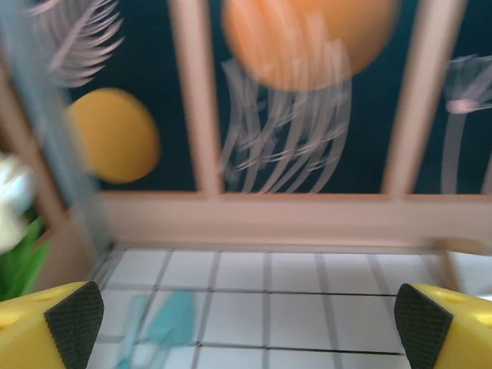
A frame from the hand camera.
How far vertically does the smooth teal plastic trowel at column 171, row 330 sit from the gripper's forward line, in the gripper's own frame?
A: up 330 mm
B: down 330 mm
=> B
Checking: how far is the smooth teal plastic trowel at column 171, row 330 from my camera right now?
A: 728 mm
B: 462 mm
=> B
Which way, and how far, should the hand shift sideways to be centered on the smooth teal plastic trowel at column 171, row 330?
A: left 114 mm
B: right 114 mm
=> A
